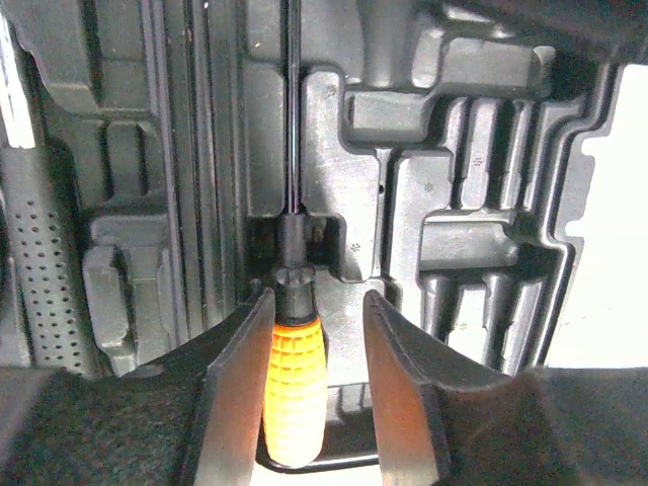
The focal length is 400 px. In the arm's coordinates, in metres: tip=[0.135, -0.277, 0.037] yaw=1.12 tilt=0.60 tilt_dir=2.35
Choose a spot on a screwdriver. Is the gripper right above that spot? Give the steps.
Screwdriver: pixel (296, 385)
Spot straight below the gripper: (314, 291)
Gap right in the picture ≈ -0.010 m
Gap up in the picture ≈ -0.035 m
Picture right, in the arm's axes = (cos(yaw), sin(yaw)) = (cos(1.12), sin(1.12)) = (0.436, 0.900)
Picture up, in the arm's axes = (-sin(yaw), cos(yaw)) = (-0.900, 0.436)
Move = gap right × picture right + gap up × picture up = -0.010 × (0.436, 0.900) + (-0.035) × (-0.900, 0.436) = (0.027, -0.024) m
Target = tip + move = (0.135, -0.277) + (0.027, -0.024) = (0.162, -0.301) m
Distance to move = √(0.027² + (-0.024)²) = 0.036 m
Lined up (within 0.02 m)? 0.036 ≥ 0.02, so no
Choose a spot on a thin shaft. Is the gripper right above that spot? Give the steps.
Thin shaft: pixel (294, 48)
Spot straight below the gripper: (314, 291)
Gap right in the picture ≈ -0.006 m
Gap up in the picture ≈ 0.087 m
Picture right, in the arm's axes = (cos(yaw), sin(yaw)) = (cos(1.12), sin(1.12)) = (0.436, 0.900)
Picture up, in the arm's axes = (-sin(yaw), cos(yaw)) = (-0.900, 0.436)
Move = gap right × picture right + gap up × picture up = -0.006 × (0.436, 0.900) + 0.087 × (-0.900, 0.436) = (-0.081, 0.033) m
Target = tip + move = (0.135, -0.277) + (-0.081, 0.033) = (0.054, -0.244) m
Distance to move = √((-0.081)² + 0.033²) = 0.087 m
Lined up (within 0.02 m)? 0.087 ≥ 0.02, so no
